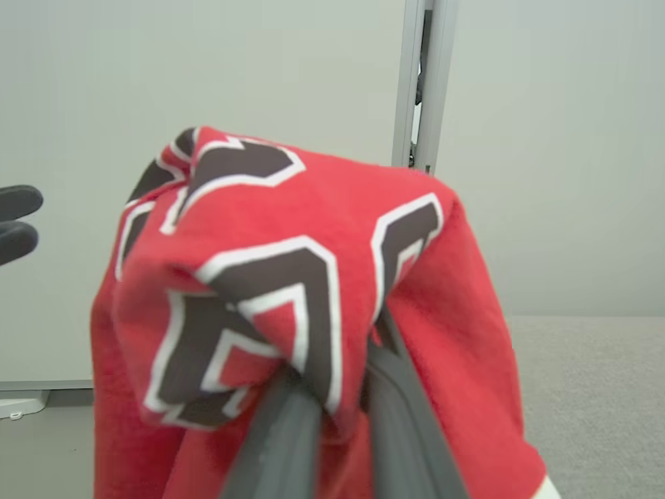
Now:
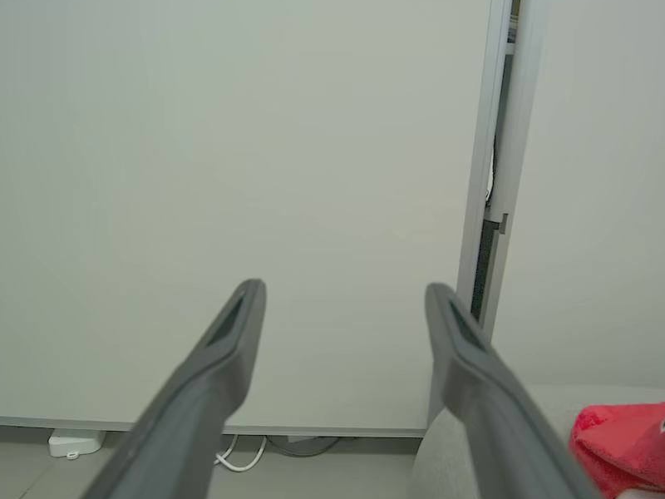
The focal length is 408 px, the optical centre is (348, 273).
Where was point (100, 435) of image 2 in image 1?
[43, 394]
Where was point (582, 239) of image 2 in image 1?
[498, 188]
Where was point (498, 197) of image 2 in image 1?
[422, 149]
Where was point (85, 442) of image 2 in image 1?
[28, 402]
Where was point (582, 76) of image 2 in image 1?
[496, 32]
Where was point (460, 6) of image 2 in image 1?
out of view
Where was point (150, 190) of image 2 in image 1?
[74, 144]
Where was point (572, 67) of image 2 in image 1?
[486, 24]
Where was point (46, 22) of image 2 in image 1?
out of view
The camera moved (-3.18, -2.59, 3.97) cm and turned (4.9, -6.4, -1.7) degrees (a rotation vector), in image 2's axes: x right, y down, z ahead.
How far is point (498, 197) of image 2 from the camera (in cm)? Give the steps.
Same point in image 1: (422, 149)
Lens distortion: small
With the camera's turn undone = (422, 149) rotated by (-4.9, 6.4, 1.7) degrees = (471, 186)
Shift in x = 471 - 498 = -27 px
Pixels from centre = 471 - 348 = 123 px
Depth = (focal length × move right - pixels from centre × move ahead) / shift = (408 × (-3.18) - 123 × 3.97) / (-27) = (-1297.44 - 488.31) / (-27) = -1785.75 / (-27) = 66.1 cm
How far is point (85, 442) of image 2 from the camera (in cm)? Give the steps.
Same point in image 1: (28, 402)
Lens distortion: too large to triangulate
Depth by eye ≈ 79.8 cm
